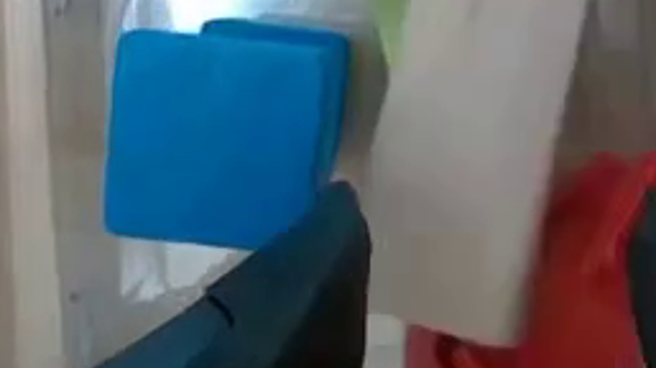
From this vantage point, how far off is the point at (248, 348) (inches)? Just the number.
2.6
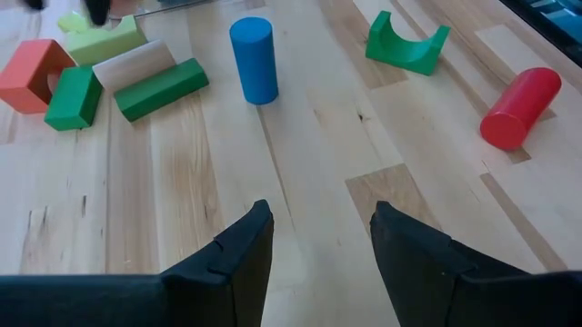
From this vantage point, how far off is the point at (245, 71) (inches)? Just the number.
8.6
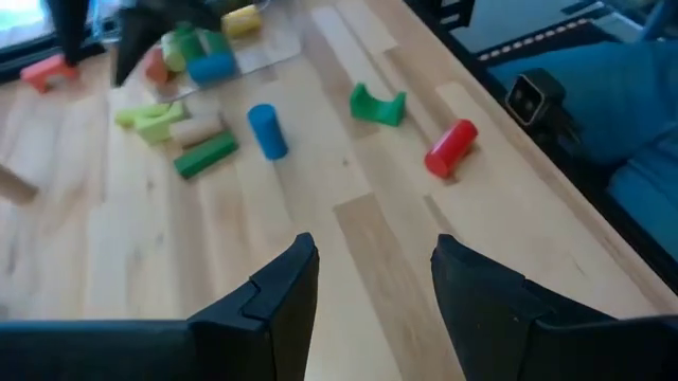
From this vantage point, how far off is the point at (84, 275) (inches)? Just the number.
13.7
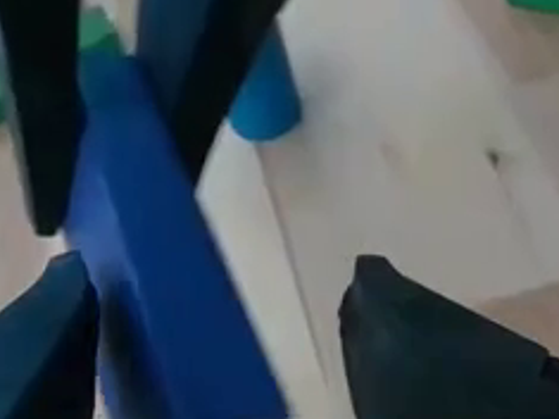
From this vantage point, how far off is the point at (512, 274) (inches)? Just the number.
10.0
